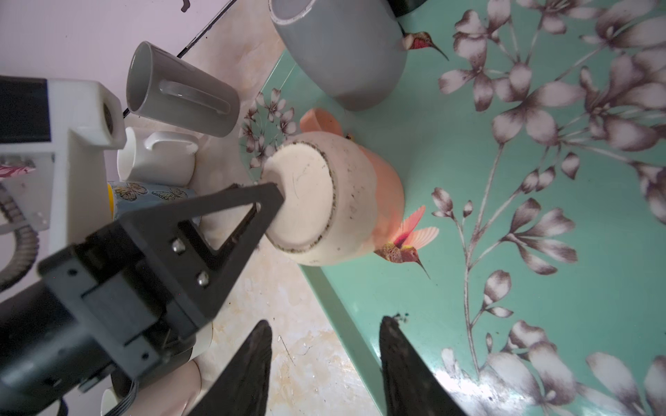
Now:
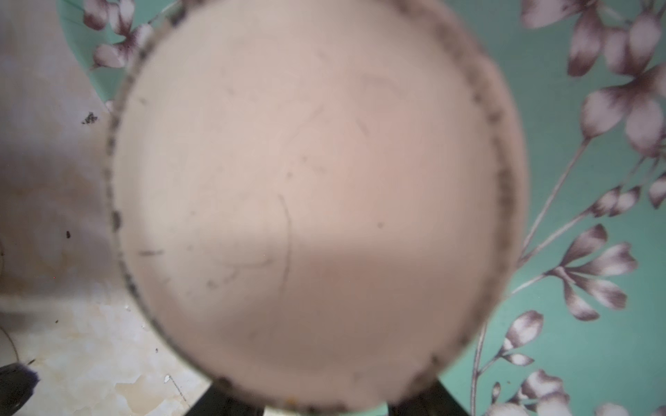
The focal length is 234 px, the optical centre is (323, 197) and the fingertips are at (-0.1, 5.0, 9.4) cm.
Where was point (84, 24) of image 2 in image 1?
[246, 151]
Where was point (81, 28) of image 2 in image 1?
[245, 153]
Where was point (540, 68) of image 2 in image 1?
[459, 112]
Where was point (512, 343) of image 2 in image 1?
[490, 298]
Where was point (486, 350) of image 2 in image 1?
[472, 305]
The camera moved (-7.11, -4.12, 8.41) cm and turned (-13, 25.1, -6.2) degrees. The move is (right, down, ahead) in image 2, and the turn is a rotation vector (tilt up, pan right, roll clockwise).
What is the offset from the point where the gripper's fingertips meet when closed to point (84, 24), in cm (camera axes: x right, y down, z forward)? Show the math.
Match in image 1: (246, 151)
Lens distortion: small, but non-square pixels can throw off triangulation
Estimated depth ~ 13.8 cm
Right of the camera ~ -14.2 cm
Down from the camera ~ -9.6 cm
Offset = (right, down, depth) - fingertips = (-14.2, -9.6, 13.8) - (-0.1, 5.0, 9.4) = (-14.1, -14.6, 4.4) cm
Between the fingers? no
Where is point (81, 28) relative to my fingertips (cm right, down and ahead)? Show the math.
Match in image 1: (245, 153)
Lens distortion: small, but non-square pixels can throw off triangulation
Estimated depth ~ 13.8 cm
Right of the camera ~ -14.3 cm
Down from the camera ~ -9.4 cm
Offset = (right, down, depth) - fingertips = (-14.3, -9.4, 13.8) - (-0.1, 5.0, 9.4) = (-14.2, -14.4, 4.4) cm
Between the fingers? no
